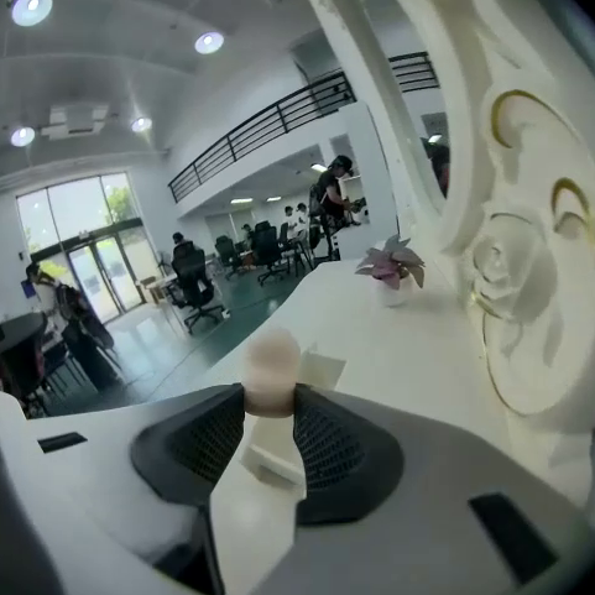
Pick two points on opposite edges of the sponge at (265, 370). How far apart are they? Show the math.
Physical span ≈ 3.4 cm
Endpoints: (242, 369), (299, 373)
Span in pixels = √((299 - 242)² + (373 - 369)²) = 57 px
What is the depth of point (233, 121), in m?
3.570
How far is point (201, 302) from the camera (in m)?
2.383
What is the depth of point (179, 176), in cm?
505.1
